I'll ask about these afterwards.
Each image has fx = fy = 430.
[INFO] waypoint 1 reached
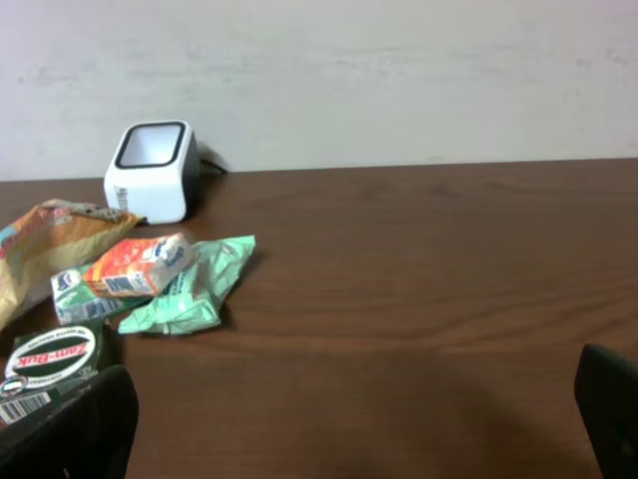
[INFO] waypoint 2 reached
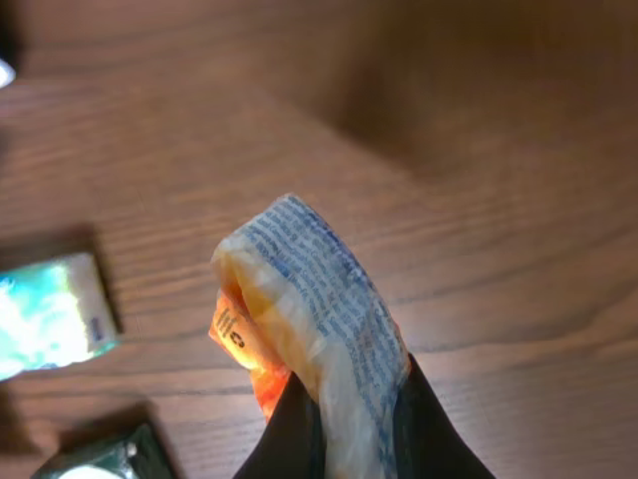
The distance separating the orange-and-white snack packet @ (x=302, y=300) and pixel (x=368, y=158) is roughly 15 cm.
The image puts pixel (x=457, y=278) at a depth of 22 cm.
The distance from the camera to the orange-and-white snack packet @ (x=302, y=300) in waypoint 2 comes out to 8 cm.
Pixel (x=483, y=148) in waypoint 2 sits 21 cm from the camera.
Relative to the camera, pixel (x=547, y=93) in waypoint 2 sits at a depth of 20 cm.
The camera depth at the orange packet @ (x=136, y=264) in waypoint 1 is 34 cm.
